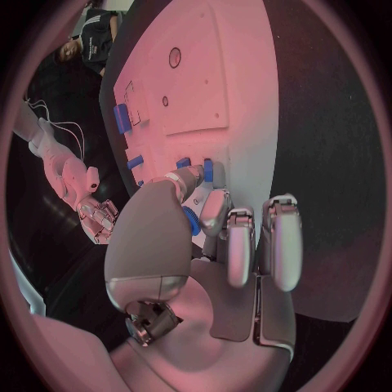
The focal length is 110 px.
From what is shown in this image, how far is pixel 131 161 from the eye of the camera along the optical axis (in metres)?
0.224

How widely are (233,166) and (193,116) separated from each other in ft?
0.229

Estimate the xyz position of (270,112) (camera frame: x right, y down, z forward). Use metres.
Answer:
(0.068, -0.063, 0.079)

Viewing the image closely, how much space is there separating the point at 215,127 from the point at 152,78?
13.2 cm

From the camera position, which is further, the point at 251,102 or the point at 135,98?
the point at 135,98

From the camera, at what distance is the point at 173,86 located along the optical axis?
0.118m

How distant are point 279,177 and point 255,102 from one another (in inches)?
2.66

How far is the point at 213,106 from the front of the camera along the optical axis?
104mm

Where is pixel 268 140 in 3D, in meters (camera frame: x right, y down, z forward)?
(0.070, -0.045, 0.093)

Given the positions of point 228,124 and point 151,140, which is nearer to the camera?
point 228,124

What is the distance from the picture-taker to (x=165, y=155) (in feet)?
0.659

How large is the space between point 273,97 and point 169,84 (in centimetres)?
12.8

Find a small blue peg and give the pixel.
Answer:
(192, 219)

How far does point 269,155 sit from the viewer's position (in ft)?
0.321

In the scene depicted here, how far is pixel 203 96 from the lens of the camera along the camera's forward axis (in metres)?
0.104

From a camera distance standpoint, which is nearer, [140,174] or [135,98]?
[135,98]

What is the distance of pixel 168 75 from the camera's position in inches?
4.47

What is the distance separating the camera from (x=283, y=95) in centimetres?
6.5
